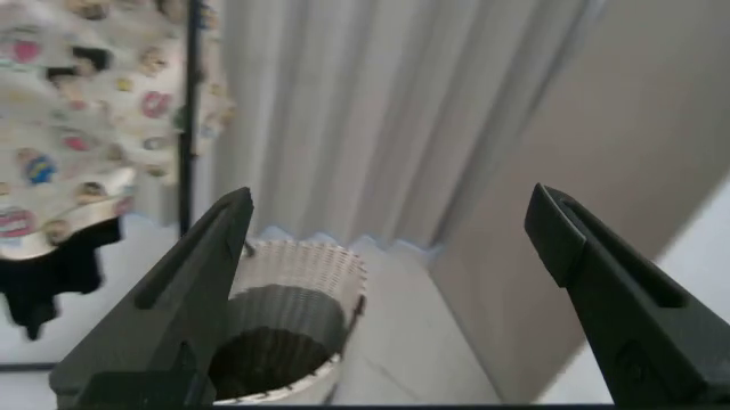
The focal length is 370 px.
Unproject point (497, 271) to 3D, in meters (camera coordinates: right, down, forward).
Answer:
(0.495, 0.246, 1.341)

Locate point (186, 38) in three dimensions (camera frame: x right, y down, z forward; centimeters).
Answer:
(-25.5, -24.2, 53.0)

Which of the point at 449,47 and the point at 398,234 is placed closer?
the point at 449,47

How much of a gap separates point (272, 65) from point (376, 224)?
2.692ft

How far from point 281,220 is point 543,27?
127.5 centimetres

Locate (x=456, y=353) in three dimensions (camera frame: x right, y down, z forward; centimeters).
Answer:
(34.3, 54.3, 133.0)

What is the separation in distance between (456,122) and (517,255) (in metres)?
0.556

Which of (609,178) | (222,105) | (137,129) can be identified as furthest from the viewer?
(609,178)

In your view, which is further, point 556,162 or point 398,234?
point 398,234

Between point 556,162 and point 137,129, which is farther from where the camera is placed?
point 556,162

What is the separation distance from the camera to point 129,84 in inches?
21.93

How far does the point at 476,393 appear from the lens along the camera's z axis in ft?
3.978

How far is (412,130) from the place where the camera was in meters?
1.442

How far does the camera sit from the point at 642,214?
0.937 metres

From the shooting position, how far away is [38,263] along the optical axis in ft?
2.068

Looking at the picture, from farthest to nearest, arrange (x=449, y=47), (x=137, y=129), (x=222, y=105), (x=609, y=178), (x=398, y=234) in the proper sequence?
(x=398, y=234) → (x=449, y=47) → (x=609, y=178) → (x=222, y=105) → (x=137, y=129)

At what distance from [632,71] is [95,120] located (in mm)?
1289

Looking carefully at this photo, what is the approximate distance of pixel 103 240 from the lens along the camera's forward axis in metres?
0.717

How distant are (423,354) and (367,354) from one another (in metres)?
0.211

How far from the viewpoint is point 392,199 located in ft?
5.321

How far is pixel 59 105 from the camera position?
1.564 feet

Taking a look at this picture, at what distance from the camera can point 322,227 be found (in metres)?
1.709

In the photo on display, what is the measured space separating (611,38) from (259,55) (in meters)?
1.101
